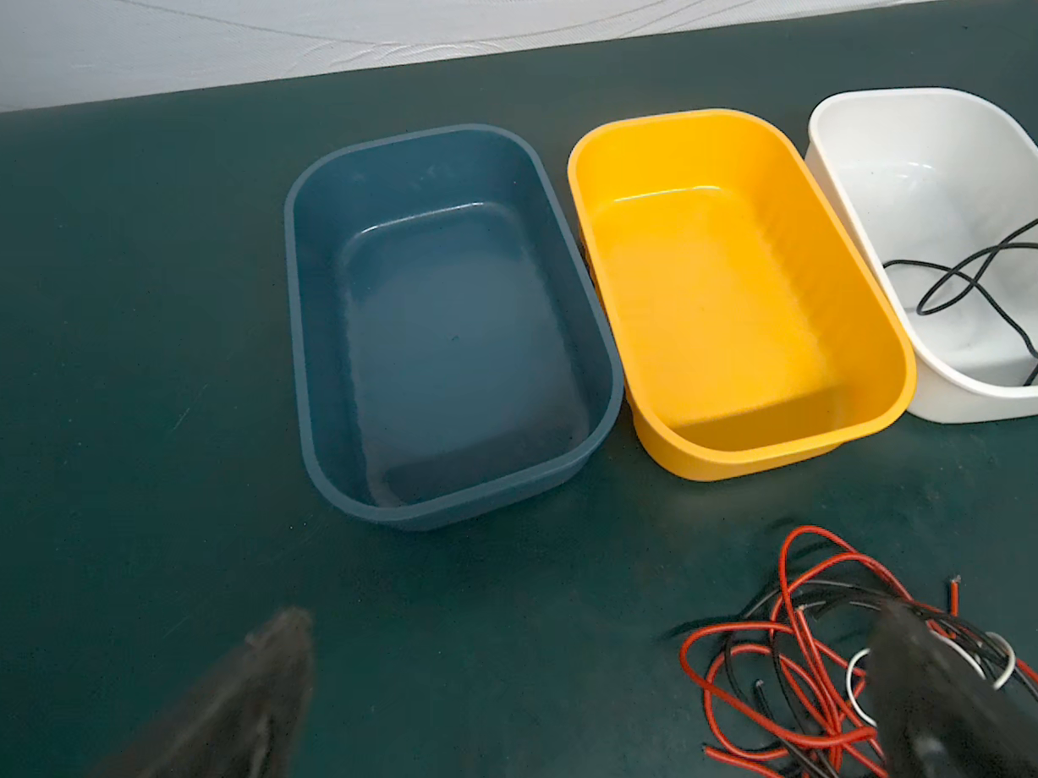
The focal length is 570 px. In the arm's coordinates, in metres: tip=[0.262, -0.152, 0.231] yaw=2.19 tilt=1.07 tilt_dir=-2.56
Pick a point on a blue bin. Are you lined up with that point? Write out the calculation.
Blue bin: pixel (452, 336)
Going straight down, the gripper lands at: (565, 711)
Gap right in the image ≈ -0.079 m
Gap up in the image ≈ 0.199 m
Image right, in the arm's axes = (cos(yaw), sin(yaw)) = (cos(2.19), sin(2.19)) = (-0.580, 0.814)
Image up, in the arm's axes = (-sin(yaw), cos(yaw)) = (-0.814, -0.580)
Move = gap right × image right + gap up × image up = -0.079 × (-0.580, 0.814) + 0.199 × (-0.814, -0.580) = (-0.116, -0.180) m
Target = tip + move = (0.262, -0.152) + (-0.116, -0.180) = (0.146, -0.332) m
Distance to move = √((-0.116)² + (-0.180)²) = 0.214 m
Lined up (within 0.02 m)? 0.214 ≥ 0.02, so no
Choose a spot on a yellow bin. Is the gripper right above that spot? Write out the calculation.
Yellow bin: pixel (756, 325)
Going straight down, the gripper lands at: (565, 711)
Gap right in the image ≈ 0.130 m
Gap up in the image ≈ 0.211 m
Image right, in the arm's axes = (cos(yaw), sin(yaw)) = (cos(2.19), sin(2.19)) = (-0.580, 0.814)
Image up, in the arm's axes = (-sin(yaw), cos(yaw)) = (-0.814, -0.580)
Move = gap right × image right + gap up × image up = 0.130 × (-0.580, 0.814) + 0.211 × (-0.814, -0.580) = (-0.247, -0.017) m
Target = tip + move = (0.262, -0.152) + (-0.247, -0.017) = (0.015, -0.169) m
Distance to move = √((-0.247)² + (-0.017)²) = 0.248 m
Lined up (within 0.02 m)? 0.248 ≥ 0.02, so no
